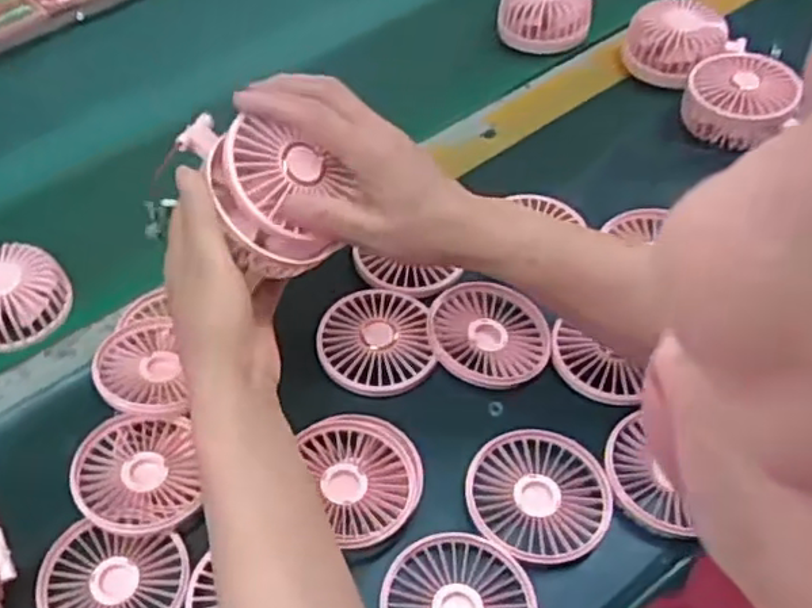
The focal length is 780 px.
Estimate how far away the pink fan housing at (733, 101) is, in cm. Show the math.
Edge pixels: (681, 98), (801, 98)
Physical span ≈ 10.3 cm
Span in the image = 801 - 681 = 120 px
Distance from the camera = focal length * physical span / span in the image = 780 * 10.3 / 120 = 67.0 cm
